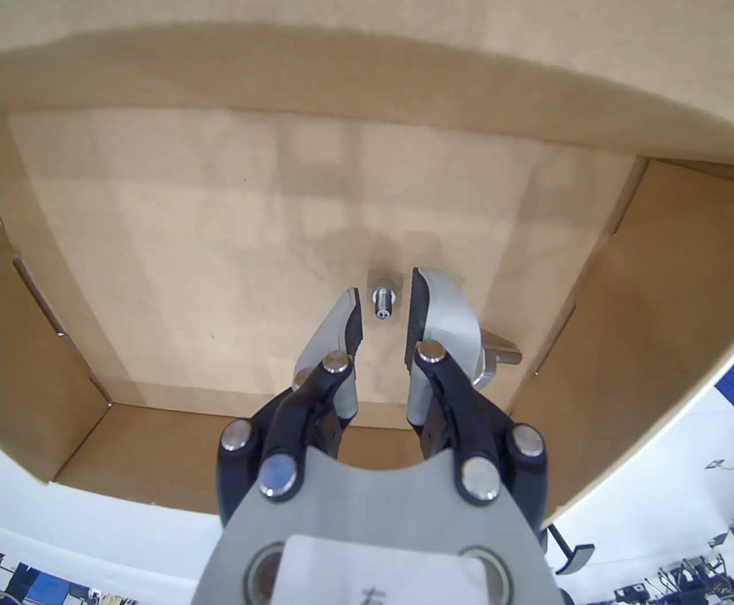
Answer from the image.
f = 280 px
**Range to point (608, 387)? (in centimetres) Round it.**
Roughly 12 centimetres from the viewpoint.

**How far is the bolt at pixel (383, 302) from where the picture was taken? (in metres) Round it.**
Maybe 0.13 metres.

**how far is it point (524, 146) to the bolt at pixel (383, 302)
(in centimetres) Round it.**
roughly 9 centimetres

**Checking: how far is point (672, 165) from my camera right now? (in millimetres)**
97 millimetres.

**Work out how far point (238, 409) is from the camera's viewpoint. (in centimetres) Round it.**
It's 19 centimetres away.

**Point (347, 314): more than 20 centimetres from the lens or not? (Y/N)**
N.

